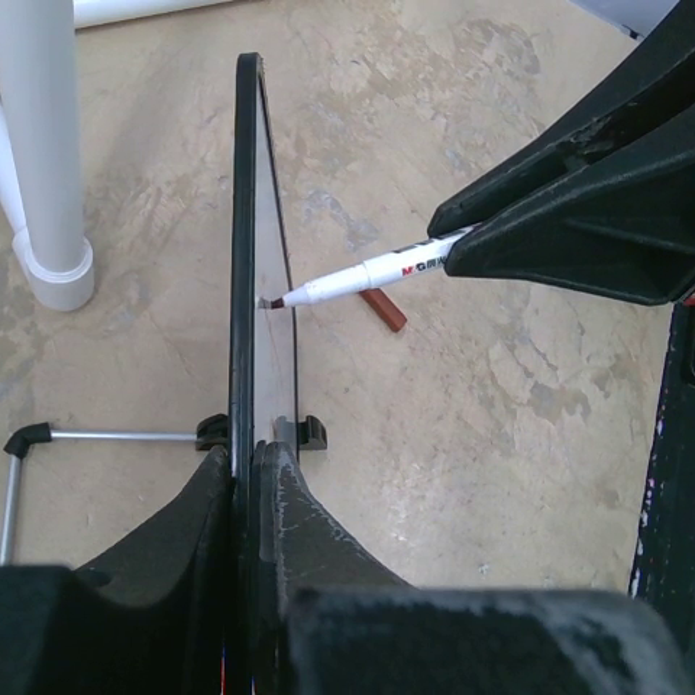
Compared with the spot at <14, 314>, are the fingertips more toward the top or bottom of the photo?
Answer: bottom
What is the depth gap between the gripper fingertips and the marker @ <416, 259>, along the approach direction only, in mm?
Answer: approximately 76 millimetres
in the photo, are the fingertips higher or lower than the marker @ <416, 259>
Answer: lower
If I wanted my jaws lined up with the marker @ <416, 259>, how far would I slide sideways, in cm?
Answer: right: 5.0 centimetres
